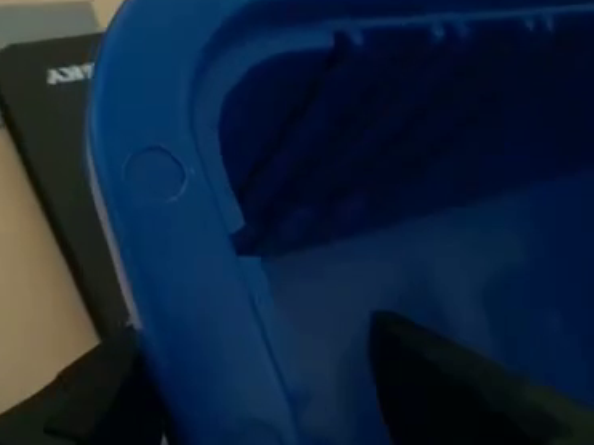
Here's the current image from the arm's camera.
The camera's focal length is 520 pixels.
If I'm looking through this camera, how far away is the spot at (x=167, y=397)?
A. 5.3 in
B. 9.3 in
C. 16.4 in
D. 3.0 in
D

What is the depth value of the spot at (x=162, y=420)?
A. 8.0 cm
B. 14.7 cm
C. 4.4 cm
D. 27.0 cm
A

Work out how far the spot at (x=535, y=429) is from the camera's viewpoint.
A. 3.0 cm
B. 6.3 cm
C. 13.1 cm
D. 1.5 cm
B

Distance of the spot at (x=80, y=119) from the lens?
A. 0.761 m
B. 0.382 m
B

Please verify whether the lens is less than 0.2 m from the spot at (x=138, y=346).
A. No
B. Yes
B

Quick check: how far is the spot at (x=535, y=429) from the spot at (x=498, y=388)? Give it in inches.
0.4 in

